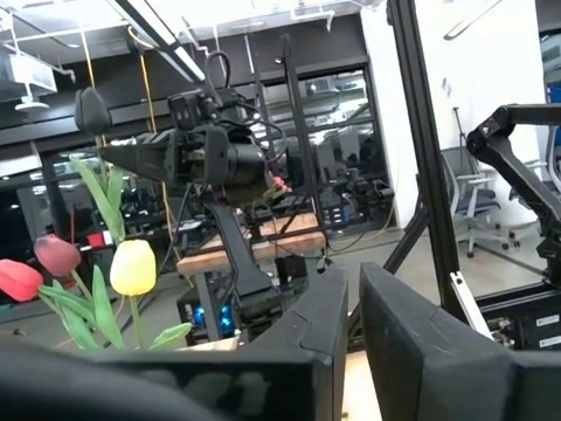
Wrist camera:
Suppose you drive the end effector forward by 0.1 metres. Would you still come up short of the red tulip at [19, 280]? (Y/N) Y
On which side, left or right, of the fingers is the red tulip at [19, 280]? left
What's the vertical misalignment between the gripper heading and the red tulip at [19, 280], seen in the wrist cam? down by 0.135 metres
